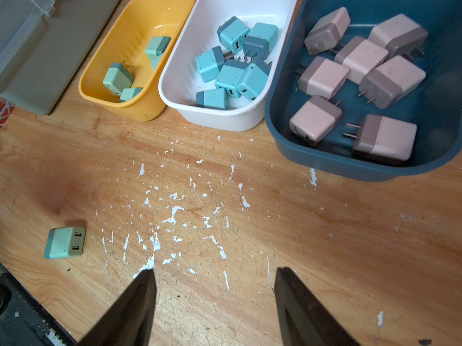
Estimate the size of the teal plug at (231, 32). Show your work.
Physical span ≈ 4.7 cm
Edge pixels: (223, 24), (242, 43)
Span in the image = sqrt((242 - 223)^2 + (43 - 24)^2) = 27 px
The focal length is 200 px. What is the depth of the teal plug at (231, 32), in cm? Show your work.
Depth = focal length * physical span / span in the image = 200 * 4.7 / 27 = 34.8 cm
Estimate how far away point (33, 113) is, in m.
0.487
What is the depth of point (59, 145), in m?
0.413
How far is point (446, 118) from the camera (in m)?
0.172
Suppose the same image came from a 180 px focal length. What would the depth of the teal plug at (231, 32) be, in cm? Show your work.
Depth = focal length * physical span / span in the image = 180 * 4.7 / 27 = 31.3 cm
